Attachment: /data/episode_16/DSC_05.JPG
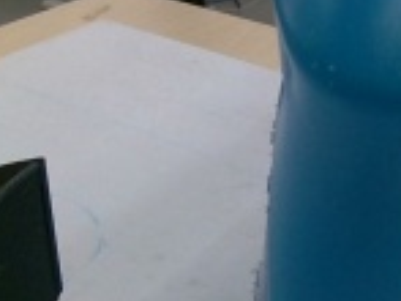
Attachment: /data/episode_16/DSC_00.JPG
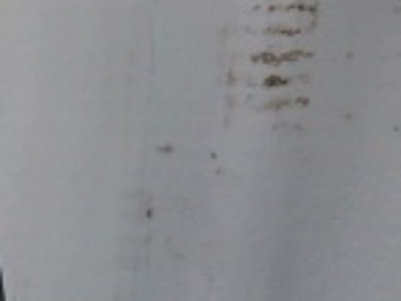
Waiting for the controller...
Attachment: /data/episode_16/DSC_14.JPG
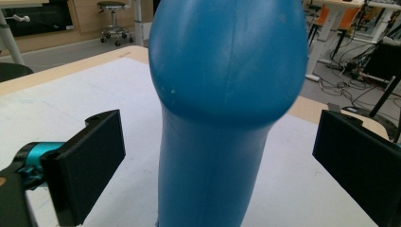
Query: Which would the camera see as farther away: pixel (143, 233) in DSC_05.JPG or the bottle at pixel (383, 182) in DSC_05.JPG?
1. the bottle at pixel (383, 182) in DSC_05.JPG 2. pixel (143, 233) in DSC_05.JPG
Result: 2.
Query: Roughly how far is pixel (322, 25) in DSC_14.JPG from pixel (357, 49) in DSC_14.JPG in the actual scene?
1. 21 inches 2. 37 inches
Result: 2.
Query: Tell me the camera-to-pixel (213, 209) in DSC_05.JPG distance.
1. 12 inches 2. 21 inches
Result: 1.
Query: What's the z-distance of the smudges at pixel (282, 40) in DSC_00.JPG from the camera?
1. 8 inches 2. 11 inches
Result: 2.
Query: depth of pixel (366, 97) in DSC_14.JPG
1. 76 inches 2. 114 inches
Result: 1.
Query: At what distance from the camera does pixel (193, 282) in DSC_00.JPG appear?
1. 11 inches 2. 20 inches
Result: 1.
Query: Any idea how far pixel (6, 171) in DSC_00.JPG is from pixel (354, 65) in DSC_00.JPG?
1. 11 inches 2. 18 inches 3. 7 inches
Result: 3.
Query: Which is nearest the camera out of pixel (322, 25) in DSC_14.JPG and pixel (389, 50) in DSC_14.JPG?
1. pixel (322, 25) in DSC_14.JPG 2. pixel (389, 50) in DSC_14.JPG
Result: 2.
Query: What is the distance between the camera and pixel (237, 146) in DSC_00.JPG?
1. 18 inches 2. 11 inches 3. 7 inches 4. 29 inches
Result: 2.
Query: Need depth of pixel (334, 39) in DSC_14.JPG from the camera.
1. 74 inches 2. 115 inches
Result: 2.
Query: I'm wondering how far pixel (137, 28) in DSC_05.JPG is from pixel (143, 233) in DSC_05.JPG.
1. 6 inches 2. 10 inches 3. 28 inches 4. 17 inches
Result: 2.
